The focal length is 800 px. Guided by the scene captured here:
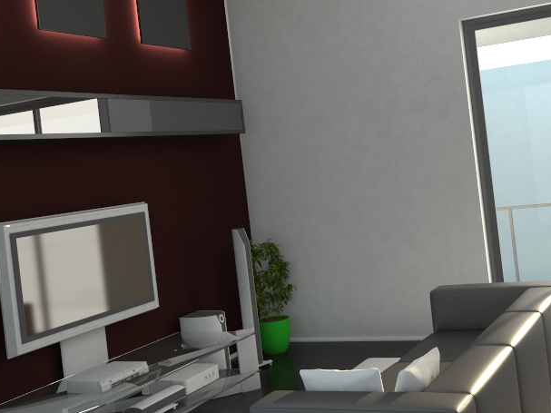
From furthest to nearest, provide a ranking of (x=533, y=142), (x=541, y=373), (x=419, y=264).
(x=419, y=264) > (x=533, y=142) > (x=541, y=373)

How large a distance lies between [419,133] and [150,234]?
96.7 inches

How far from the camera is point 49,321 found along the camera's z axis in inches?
204

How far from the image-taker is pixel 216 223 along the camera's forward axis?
23.8 ft

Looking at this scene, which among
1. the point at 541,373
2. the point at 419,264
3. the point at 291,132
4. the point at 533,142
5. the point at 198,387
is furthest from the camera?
the point at 291,132

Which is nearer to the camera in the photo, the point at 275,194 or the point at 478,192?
the point at 478,192

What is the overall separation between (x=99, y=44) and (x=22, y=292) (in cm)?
205

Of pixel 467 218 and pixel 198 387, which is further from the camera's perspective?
pixel 467 218

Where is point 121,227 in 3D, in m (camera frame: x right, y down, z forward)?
(-1.10, 0.15, 5.83)

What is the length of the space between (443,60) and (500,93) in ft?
1.83

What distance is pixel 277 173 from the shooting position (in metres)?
7.58

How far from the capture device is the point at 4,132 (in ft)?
15.8

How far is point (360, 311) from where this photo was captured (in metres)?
7.31

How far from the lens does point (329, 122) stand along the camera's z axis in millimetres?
7272

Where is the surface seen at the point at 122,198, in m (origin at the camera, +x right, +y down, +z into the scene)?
(-1.15, -0.07, 6.17)

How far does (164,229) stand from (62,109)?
1642 millimetres

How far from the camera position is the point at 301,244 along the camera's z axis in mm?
7527

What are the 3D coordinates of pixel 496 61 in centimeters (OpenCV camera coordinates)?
(185, -122, 660)

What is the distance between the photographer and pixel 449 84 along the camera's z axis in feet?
22.0

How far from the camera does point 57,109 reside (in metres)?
5.22

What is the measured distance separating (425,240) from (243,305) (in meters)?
1.65

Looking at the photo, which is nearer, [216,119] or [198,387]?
[198,387]

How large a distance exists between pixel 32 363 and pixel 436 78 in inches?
152
